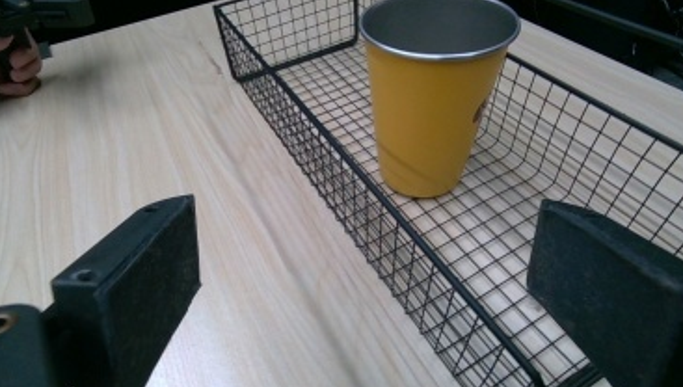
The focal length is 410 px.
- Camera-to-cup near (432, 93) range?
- approx. 212 millimetres
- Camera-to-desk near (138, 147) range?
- approx. 341 millimetres
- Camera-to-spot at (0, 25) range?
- approx. 310 millimetres
